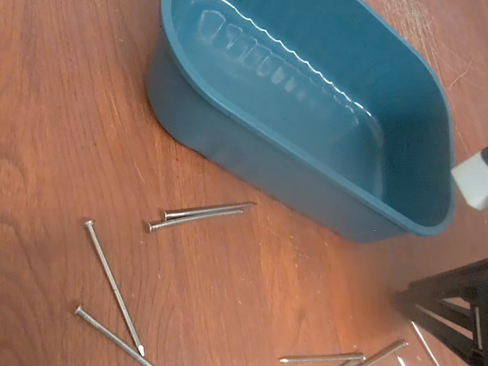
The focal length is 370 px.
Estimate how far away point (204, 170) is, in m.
0.257
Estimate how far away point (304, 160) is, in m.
0.217
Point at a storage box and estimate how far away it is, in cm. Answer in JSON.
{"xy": [224, 132], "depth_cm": 22.0}
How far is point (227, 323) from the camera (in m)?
0.235
